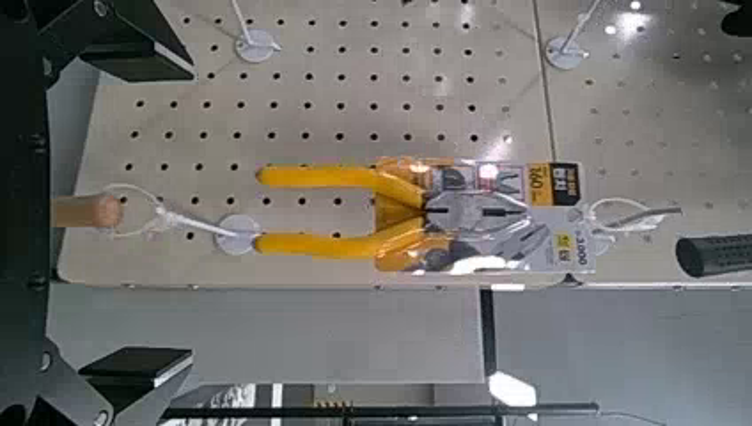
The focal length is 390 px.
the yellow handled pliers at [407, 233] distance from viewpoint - 22.0 cm.
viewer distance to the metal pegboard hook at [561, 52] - 35.3 cm.
